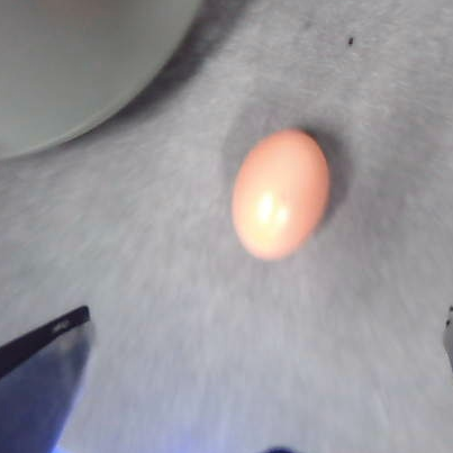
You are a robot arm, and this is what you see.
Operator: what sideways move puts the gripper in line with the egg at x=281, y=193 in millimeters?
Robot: right: 5
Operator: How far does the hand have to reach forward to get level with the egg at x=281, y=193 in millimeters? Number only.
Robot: 96
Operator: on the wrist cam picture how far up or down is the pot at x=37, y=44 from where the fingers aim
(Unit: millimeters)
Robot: up: 66
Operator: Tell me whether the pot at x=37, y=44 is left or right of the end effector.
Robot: left
